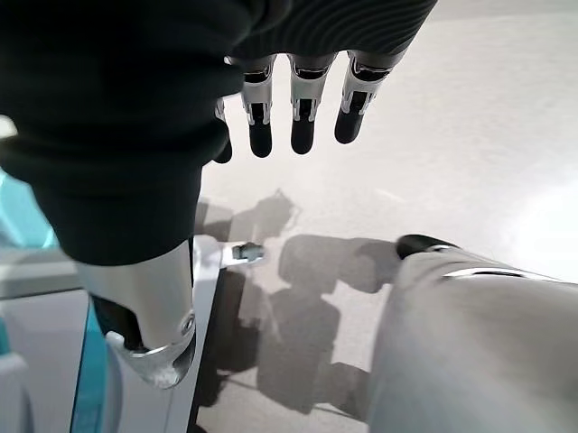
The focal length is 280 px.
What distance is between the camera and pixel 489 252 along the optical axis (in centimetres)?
57.6

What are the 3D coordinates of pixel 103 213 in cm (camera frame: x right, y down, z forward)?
(-2.8, -0.1, 4.4)

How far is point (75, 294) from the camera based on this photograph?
0.409 metres

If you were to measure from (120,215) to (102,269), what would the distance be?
0.50 inches

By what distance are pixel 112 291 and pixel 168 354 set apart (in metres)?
0.025

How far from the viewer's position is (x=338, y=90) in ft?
2.530

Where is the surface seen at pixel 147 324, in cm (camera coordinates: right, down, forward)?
(-2.9, 2.2, 5.9)

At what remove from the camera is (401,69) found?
2.267ft

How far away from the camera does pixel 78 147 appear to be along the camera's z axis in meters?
0.039

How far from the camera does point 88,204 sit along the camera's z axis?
4.3 centimetres

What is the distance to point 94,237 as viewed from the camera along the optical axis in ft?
0.152

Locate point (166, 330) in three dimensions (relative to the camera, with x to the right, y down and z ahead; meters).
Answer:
(-0.027, 0.025, 0.064)

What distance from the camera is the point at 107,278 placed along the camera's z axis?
0.051 meters

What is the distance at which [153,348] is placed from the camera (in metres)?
0.064

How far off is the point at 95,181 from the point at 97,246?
13 millimetres

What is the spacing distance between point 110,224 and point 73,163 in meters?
0.011
